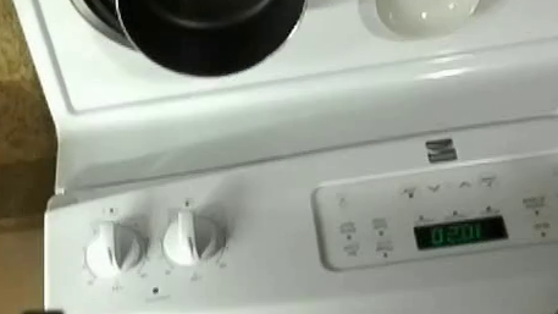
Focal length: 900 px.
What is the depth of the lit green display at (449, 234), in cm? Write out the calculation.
Actual span ≈ 8.3 cm
Edges: (415, 239), (506, 226)
Span in pixels = √((506 − 415)² + (239 − 226)²) = 92 px
Depth = focal length × actual span ÷ span in pixels = 900 × 8.3 ÷ 92 = 81.2 cm
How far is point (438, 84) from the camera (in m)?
0.988
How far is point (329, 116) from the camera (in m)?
0.989
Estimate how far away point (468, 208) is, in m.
0.849
